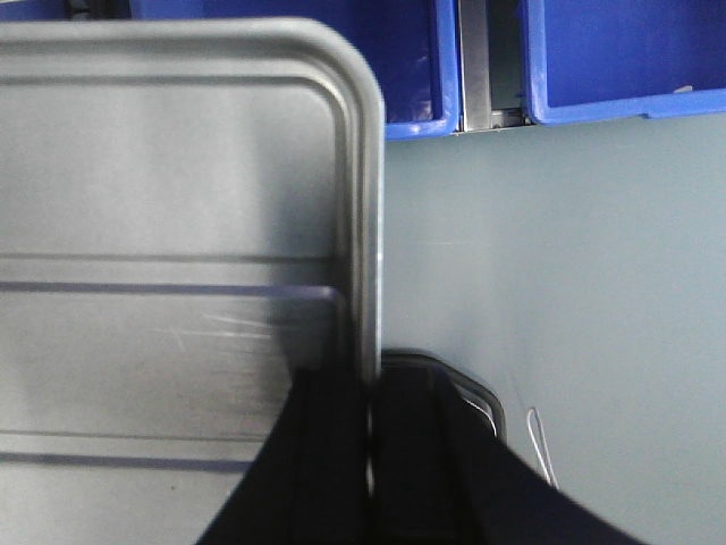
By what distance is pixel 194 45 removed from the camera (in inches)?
4.35

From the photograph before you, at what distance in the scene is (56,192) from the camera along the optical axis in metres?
0.122

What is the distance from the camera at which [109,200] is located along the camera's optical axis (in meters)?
0.121

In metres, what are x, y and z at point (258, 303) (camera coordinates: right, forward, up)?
(-0.023, 0.124, -0.011)

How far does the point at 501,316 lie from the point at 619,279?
0.191 metres

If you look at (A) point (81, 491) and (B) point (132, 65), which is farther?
(A) point (81, 491)

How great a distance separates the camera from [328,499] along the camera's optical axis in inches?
2.93

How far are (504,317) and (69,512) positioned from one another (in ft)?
2.694

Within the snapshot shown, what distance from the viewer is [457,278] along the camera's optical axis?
2.955 ft

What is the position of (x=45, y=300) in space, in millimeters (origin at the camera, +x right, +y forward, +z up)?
(-72, 128, -11)

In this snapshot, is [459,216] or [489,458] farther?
[459,216]

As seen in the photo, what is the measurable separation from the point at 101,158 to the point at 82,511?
0.089m

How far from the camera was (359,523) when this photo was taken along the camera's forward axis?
0.230ft

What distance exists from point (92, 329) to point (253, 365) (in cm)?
3.8

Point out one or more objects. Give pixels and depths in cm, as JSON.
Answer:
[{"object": "tray", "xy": [171, 204], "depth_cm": 12.1}]

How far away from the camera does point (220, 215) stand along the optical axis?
12.0cm

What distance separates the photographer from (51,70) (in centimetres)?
11.6

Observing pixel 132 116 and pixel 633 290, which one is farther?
pixel 633 290
